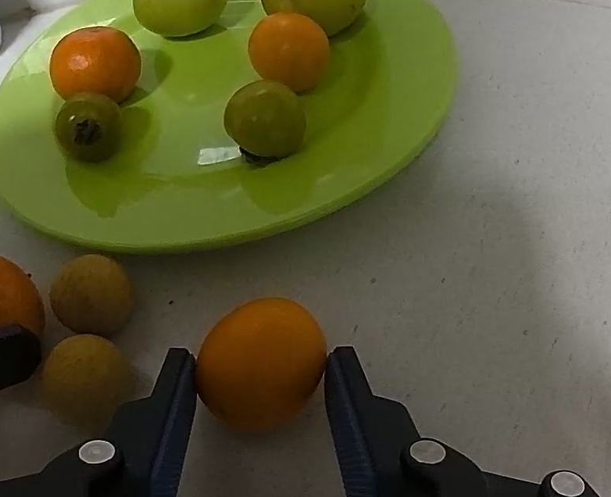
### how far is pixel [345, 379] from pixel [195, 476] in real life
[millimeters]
55

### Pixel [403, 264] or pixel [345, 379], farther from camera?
pixel [403, 264]

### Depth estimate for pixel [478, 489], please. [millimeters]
70

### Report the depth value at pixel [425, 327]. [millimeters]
143

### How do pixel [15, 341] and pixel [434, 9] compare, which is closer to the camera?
pixel [15, 341]

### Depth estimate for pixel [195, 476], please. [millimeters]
122

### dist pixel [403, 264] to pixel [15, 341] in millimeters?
120

